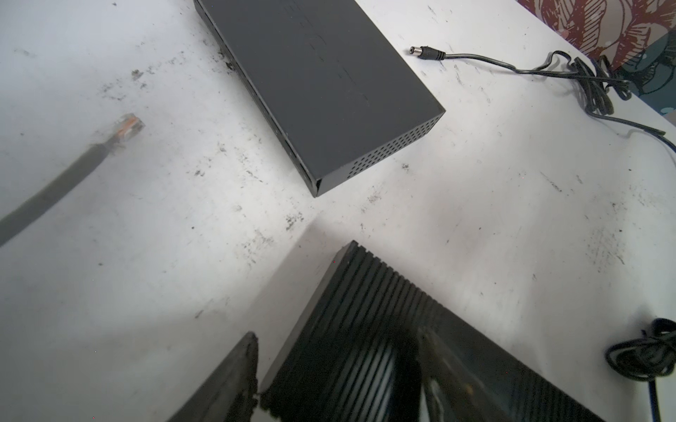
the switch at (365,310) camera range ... 10 centimeters
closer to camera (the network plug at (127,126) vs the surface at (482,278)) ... the network plug at (127,126)
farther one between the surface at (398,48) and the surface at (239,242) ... the surface at (398,48)
